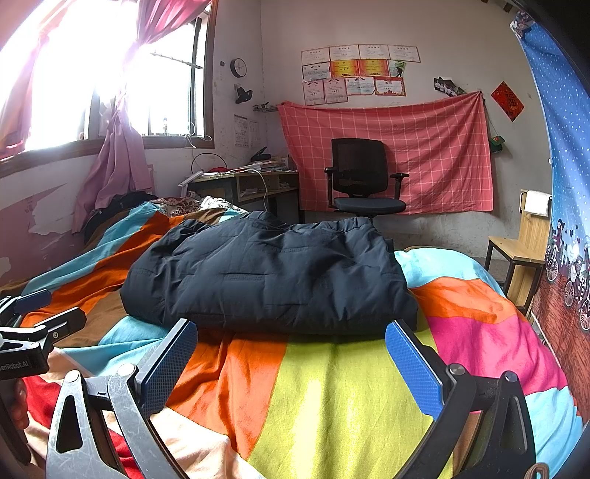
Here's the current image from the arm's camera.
How far away does the spot at (228, 135) sit from the point where this was shot? Use a full sentence.
Answer:
The spot at (228, 135) has a depth from the camera of 148.7 centimeters.
Is the spot at (354, 176) in front of the spot at (419, 423), as seen from the camera? Yes or no?
Answer:
No
Between the spot at (354, 176) and the spot at (419, 423), what's the distance? Use a full sentence.
Answer:
The direct distance between the spot at (354, 176) and the spot at (419, 423) works out to 171.5 centimeters.
Judge whether the spot at (475, 238) lies more than 83 centimeters away from the camera. Yes or no?
Answer:
Yes
Not the pixel distance, the real one: how far is the spot at (228, 135) from the spot at (235, 237)? Use a full sentence.
Answer:
Going straight from the spot at (228, 135) to the spot at (235, 237) covers 146.2 centimeters.
The spot at (235, 237) is less than 70 centimeters from camera, true? Yes or no?
Answer:
Yes
